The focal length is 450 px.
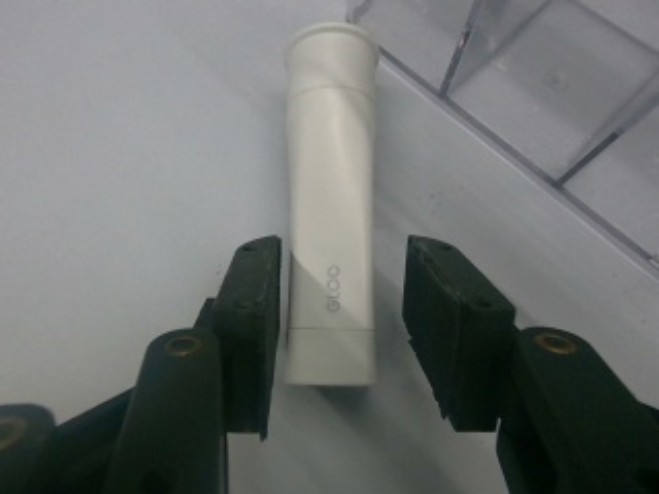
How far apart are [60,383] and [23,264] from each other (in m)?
0.036

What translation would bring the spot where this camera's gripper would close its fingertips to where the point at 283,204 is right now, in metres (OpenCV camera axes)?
(-0.016, -0.018, 0.014)

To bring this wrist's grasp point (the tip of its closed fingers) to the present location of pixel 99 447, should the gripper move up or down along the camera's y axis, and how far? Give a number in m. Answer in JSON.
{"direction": "down", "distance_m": 0.020}

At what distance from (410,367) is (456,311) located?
1.83 inches

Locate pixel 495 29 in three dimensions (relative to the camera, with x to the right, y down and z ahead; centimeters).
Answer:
(5.2, -6.8, 14.3)

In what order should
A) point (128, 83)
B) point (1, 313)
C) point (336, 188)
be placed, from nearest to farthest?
point (336, 188)
point (1, 313)
point (128, 83)

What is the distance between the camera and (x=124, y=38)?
14.3cm

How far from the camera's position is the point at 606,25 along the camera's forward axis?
143 millimetres

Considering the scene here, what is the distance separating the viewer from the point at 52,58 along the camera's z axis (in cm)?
14.1

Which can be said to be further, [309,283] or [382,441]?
[382,441]

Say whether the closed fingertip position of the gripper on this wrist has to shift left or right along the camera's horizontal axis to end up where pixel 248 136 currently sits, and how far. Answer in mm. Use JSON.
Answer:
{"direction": "left", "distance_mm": 27}

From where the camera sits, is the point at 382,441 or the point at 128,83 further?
the point at 128,83

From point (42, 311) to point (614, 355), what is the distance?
0.492 feet

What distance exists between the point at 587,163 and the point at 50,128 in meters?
0.159

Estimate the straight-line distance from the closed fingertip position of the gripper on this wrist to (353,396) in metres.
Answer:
0.031

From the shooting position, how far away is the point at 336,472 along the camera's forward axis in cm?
10.8

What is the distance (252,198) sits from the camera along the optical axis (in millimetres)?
127

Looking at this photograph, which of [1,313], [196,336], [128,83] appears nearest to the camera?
[196,336]

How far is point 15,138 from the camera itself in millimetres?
133

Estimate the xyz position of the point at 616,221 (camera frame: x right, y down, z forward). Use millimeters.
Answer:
(77, -7, 124)

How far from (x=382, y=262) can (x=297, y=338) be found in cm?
4.4

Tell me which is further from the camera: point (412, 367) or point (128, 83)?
point (128, 83)

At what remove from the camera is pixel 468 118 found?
0.436 ft

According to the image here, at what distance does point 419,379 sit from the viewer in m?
0.114

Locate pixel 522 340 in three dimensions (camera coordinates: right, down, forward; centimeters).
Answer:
(2.9, 1.4, 7.0)

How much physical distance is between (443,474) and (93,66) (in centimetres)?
15.6

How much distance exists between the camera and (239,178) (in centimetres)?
12.9
